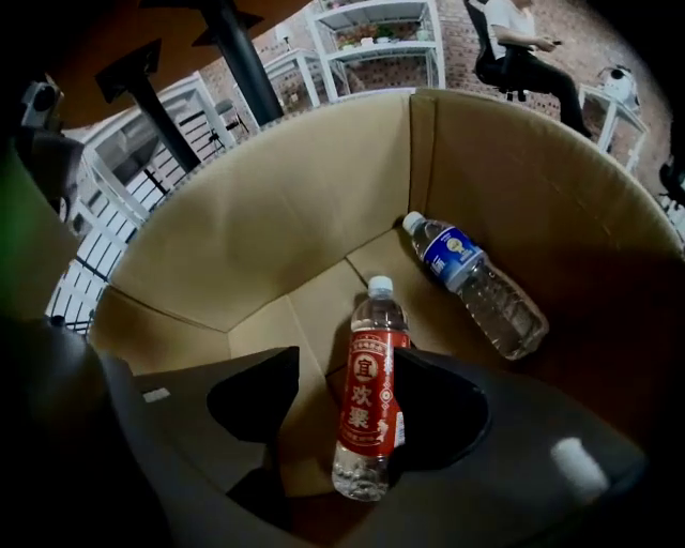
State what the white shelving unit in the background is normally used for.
It is normally used for storing or displaying items.
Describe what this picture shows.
A dark gripper reaches into an open cardboard box holding two clear plastic bottles, one with a red label and one with a blue label, with white furniture and a seated person in the background.
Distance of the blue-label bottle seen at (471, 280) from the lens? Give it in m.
~0.151 meters.
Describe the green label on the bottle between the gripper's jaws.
The label on that bottle is red rather than green, with white characters on it.
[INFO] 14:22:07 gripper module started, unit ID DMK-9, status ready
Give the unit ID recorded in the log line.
The unit ID is DMK-9.
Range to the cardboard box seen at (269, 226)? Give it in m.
~0.160 meters.
